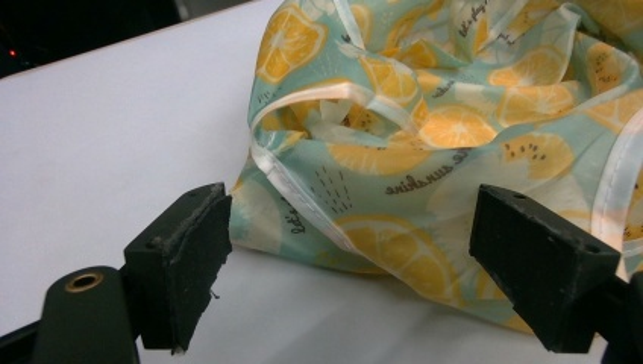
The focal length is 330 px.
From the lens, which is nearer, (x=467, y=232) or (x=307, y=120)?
(x=467, y=232)

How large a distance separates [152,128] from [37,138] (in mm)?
88

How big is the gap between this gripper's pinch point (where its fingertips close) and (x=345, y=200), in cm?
1.1

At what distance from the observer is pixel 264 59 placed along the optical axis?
0.155 meters

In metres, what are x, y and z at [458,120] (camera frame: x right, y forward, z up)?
(0.088, 0.211, 0.040)

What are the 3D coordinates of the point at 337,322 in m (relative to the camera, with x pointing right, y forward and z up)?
(0.007, 0.143, -0.061)

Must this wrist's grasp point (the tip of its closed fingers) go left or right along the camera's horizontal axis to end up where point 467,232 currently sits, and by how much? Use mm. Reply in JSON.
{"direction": "right", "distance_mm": 43}

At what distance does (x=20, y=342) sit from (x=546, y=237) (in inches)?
4.06

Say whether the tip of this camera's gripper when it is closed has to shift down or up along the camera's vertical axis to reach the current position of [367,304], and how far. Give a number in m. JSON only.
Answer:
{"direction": "down", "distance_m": 0.047}

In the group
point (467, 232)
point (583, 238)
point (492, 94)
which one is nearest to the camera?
point (583, 238)

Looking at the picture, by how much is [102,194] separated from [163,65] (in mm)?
155

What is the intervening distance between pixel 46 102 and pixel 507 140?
343 millimetres

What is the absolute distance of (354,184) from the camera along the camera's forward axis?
0.121m

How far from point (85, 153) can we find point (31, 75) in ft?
0.524

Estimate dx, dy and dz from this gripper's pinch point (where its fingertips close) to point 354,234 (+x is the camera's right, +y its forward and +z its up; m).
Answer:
(0.003, 0.016, -0.013)

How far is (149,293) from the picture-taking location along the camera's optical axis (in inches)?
2.57

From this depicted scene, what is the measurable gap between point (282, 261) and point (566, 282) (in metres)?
0.121

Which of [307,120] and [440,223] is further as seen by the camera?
[307,120]

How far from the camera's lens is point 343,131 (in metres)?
0.152

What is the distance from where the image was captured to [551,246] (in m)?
0.069

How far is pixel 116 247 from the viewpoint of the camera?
0.176 meters

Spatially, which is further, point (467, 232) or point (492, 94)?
point (492, 94)

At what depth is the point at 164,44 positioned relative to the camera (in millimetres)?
335

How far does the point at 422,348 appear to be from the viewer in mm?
134

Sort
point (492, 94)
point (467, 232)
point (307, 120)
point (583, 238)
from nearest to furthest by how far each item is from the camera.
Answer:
point (583, 238), point (467, 232), point (307, 120), point (492, 94)

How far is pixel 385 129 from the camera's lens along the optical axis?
166 mm

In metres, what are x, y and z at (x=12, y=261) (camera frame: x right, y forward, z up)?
(-0.164, 0.174, -0.042)
